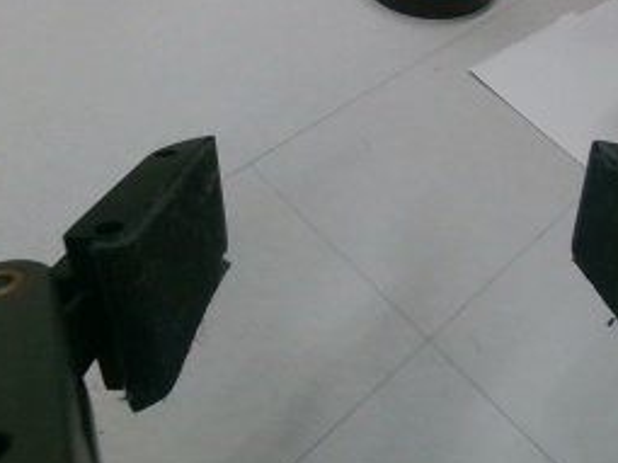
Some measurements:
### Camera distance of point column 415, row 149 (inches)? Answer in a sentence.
The estimated depth of point column 415, row 149 from the camera is 7.9 inches.

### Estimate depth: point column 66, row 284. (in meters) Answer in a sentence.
Seen from the camera, point column 66, row 284 lies at a depth of 0.078 meters.

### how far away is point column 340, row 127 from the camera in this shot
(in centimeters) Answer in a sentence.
The depth of point column 340, row 127 is 20.9 centimeters.

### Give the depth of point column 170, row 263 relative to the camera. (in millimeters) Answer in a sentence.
The depth of point column 170, row 263 is 85 millimeters.

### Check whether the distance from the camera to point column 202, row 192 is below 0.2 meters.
Yes

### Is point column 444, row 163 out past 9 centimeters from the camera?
Yes

